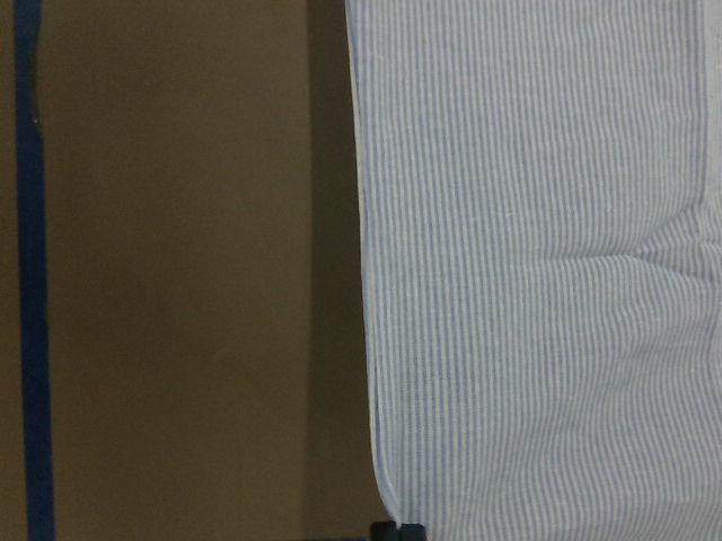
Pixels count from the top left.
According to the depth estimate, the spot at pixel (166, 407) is 19.0 cm from the camera.
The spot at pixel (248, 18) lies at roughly 18.9 cm from the camera.
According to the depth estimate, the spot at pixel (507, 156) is 19.7 cm from the camera.
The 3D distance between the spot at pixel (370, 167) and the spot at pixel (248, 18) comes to 6.9 cm.
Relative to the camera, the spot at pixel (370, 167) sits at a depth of 18.9 cm.
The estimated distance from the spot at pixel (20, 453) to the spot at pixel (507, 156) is 20.8 cm.
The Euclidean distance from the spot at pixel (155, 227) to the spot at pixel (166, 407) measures 6.5 cm.
